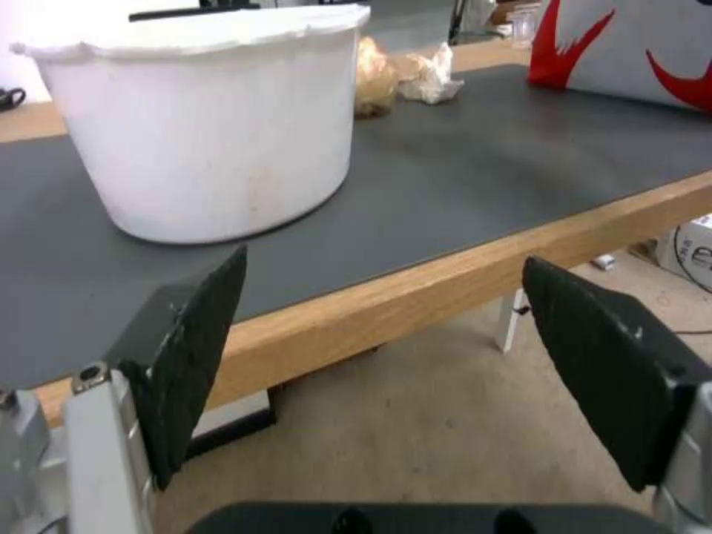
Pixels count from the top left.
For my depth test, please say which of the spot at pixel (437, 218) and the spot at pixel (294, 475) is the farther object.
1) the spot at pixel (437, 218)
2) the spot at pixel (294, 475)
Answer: 2) the spot at pixel (294, 475)
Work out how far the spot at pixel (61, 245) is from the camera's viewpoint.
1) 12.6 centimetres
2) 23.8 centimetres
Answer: 2) 23.8 centimetres
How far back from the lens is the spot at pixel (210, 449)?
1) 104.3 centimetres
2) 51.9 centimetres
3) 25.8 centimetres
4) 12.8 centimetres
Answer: 1) 104.3 centimetres
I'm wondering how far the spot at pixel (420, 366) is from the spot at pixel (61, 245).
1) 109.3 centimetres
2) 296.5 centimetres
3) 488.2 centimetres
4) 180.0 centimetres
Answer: 1) 109.3 centimetres
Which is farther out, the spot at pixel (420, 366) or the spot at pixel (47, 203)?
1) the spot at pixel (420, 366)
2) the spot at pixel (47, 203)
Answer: 1) the spot at pixel (420, 366)
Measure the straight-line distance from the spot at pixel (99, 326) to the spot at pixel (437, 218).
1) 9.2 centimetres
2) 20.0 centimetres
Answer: 2) 20.0 centimetres
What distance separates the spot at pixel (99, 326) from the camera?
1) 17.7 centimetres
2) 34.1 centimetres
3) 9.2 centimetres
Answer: 1) 17.7 centimetres
